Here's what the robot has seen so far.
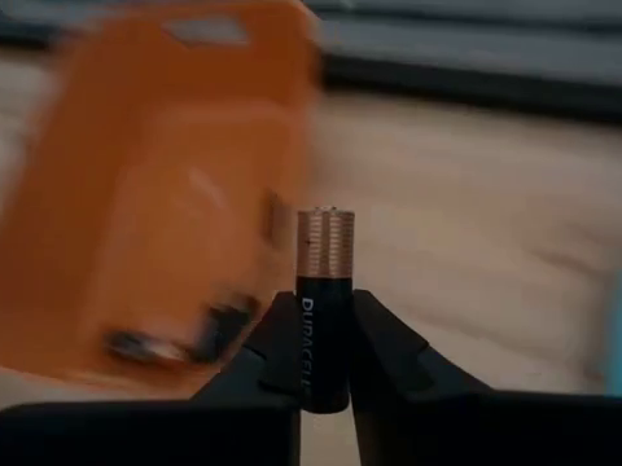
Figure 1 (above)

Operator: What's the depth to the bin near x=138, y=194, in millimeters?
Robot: Looks like 275 millimetres.
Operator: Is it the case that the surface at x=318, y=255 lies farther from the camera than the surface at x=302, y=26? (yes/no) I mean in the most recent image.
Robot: No.
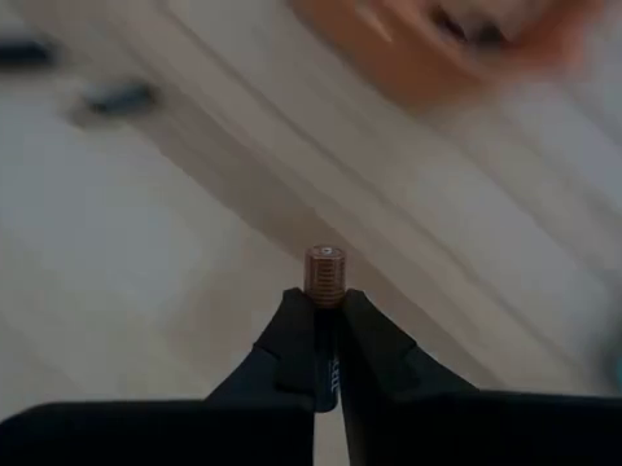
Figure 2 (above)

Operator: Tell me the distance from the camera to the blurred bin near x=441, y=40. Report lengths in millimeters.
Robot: The blurred bin near x=441, y=40 sits about 196 millimetres away.
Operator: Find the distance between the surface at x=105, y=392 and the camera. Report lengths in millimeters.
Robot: I'd say 190 millimetres.
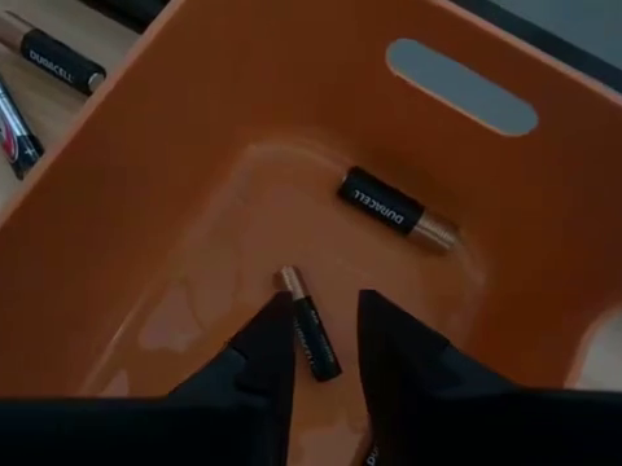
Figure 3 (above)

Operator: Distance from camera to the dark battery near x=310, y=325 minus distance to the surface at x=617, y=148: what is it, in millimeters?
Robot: It's 41 millimetres deeper.
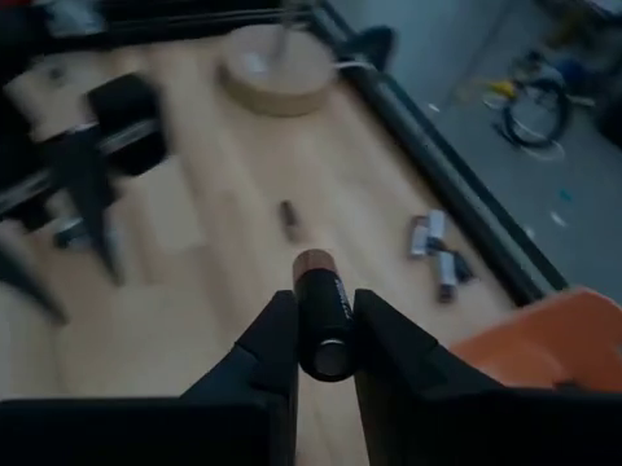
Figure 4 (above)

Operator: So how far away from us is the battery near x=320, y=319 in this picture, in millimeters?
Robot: Close to 90 millimetres.
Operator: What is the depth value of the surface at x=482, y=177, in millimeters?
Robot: Roughly 1817 millimetres.
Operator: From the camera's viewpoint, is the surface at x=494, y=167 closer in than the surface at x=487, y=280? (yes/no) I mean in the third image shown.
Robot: Yes.
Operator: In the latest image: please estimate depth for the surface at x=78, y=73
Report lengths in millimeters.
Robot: 455 millimetres from the camera.
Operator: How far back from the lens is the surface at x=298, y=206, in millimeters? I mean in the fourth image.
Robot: Somewhere near 424 millimetres.
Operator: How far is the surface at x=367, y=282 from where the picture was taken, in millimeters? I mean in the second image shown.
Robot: I'd estimate 194 millimetres.
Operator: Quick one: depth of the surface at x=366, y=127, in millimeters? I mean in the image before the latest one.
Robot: The surface at x=366, y=127 sits about 155 millimetres away.
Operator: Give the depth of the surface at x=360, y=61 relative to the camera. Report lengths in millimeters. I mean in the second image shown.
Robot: Its depth is about 196 millimetres.
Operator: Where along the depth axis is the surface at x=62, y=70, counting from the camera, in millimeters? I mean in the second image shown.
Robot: The depth is 192 millimetres.
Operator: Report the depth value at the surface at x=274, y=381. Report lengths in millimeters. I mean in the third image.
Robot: Roughly 63 millimetres.
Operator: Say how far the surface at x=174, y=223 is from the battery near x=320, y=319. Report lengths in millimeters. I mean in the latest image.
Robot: Roughly 318 millimetres in a straight line.
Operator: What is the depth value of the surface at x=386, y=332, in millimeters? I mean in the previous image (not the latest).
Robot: I'd estimate 80 millimetres.
